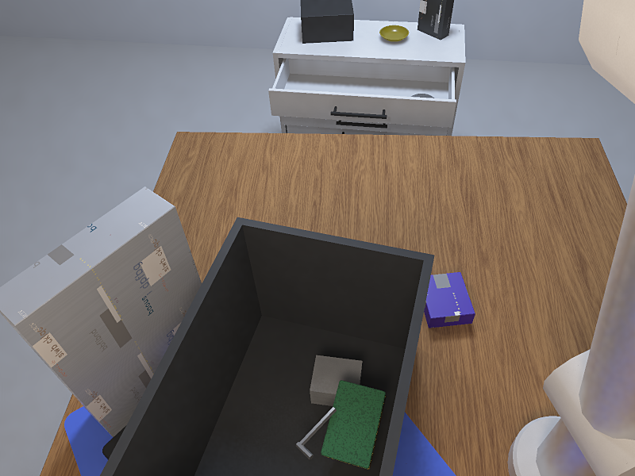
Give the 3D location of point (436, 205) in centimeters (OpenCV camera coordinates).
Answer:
(22.7, -6.3, 100.8)

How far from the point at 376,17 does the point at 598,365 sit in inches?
93.13

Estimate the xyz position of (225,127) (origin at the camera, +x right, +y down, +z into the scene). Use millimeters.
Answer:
(-400, -479, 2292)

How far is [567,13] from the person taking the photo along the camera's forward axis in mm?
2337

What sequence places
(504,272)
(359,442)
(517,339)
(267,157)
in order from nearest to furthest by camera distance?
(359,442) < (517,339) < (504,272) < (267,157)

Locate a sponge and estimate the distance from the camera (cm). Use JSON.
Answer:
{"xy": [354, 424], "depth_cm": 67.2}

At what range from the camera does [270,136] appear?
116.7cm

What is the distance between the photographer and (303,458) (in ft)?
2.31

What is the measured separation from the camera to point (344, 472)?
0.69 m

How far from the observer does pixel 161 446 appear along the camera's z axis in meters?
0.58

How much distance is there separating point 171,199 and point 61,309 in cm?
51.9

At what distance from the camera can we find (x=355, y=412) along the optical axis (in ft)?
2.23

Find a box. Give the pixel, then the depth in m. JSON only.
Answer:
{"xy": [108, 305], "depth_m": 0.603}

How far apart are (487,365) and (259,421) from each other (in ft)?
1.13

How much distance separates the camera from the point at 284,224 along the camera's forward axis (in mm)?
990

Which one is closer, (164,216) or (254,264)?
(164,216)

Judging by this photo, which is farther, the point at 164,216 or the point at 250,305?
the point at 250,305

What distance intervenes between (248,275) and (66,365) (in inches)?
10.16

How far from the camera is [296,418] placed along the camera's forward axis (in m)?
0.74

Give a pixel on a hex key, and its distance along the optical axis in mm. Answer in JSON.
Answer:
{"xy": [312, 432], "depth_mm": 662}
